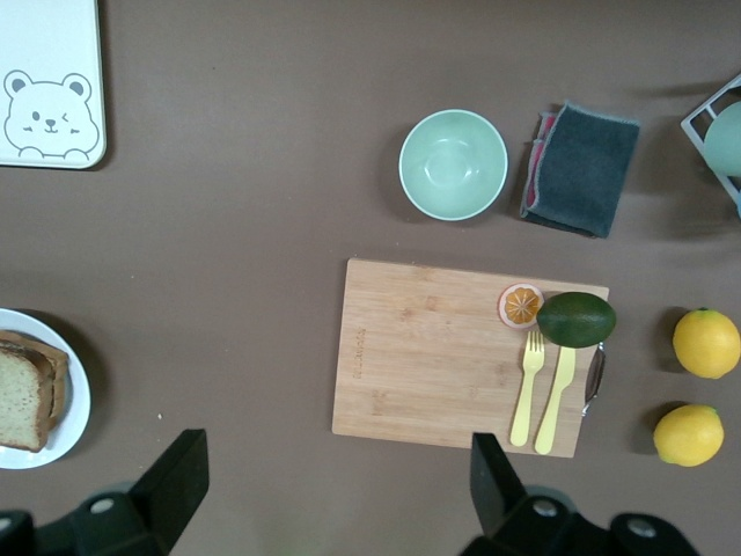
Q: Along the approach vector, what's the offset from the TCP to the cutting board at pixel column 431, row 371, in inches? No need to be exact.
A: 16 in
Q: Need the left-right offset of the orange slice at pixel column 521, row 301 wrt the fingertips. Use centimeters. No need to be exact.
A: Right by 20 cm
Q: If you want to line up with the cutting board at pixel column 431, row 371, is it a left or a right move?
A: Right
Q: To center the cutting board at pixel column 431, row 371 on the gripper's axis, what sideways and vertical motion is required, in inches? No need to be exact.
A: Right by 4 in; down by 4 in
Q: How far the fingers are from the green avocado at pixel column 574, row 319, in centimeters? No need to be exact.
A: 41 cm
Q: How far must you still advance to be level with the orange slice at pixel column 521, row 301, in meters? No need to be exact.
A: 0.39 m
